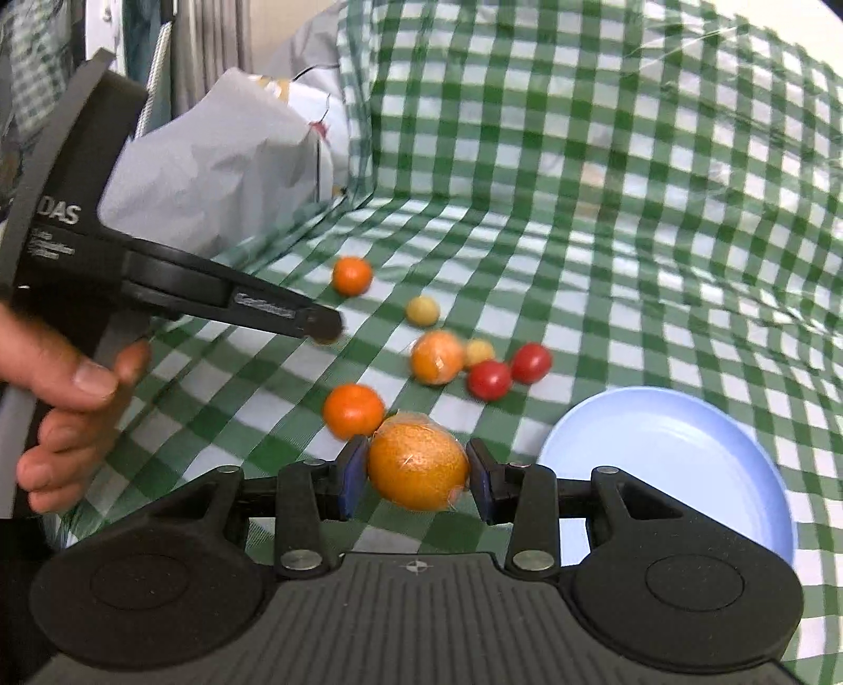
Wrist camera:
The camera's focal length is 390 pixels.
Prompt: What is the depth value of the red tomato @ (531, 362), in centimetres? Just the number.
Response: 31

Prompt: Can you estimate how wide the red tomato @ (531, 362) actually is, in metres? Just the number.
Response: 0.03

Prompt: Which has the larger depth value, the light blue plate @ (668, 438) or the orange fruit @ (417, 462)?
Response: light blue plate

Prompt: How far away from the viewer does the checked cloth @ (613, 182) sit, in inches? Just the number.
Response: 19

